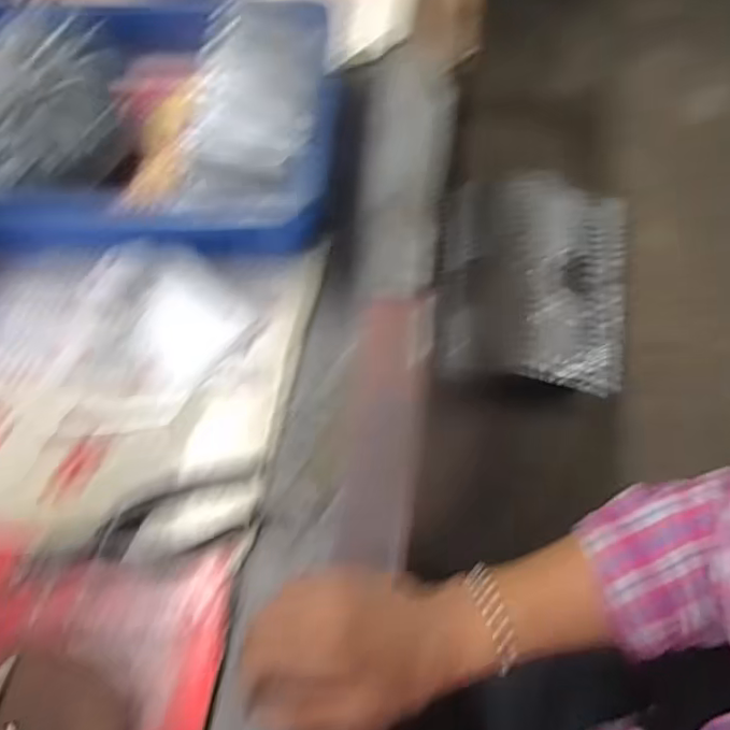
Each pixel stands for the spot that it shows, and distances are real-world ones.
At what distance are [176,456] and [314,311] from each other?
15.3cm

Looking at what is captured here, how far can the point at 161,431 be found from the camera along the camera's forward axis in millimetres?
470

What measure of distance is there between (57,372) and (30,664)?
21.0 cm

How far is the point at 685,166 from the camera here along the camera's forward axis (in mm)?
2022

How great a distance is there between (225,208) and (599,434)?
35.34 inches

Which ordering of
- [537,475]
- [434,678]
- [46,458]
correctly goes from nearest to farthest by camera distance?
[434,678] < [46,458] < [537,475]

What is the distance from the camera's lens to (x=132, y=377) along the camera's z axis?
49.4 centimetres

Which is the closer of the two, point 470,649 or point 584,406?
point 470,649

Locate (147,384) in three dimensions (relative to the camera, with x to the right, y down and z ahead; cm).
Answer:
(-16.8, 1.5, 49.1)

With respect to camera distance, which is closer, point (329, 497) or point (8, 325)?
point (329, 497)

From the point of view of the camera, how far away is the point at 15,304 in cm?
52.3

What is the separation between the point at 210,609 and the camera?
404 millimetres

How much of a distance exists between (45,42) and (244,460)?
0.409 metres

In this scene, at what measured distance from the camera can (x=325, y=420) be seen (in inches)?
18.03

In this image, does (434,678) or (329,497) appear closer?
(434,678)

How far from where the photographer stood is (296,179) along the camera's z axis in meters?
0.505

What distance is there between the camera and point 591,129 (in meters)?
1.395

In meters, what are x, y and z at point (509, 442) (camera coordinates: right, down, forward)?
(0.258, 0.137, 1.087)

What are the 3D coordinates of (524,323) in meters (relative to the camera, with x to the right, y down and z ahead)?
(0.276, -0.073, 1.047)

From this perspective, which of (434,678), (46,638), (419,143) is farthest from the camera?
(419,143)

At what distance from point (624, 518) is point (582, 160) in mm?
1221

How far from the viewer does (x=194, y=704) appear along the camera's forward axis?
37.7 cm

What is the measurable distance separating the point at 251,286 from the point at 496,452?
0.689 m
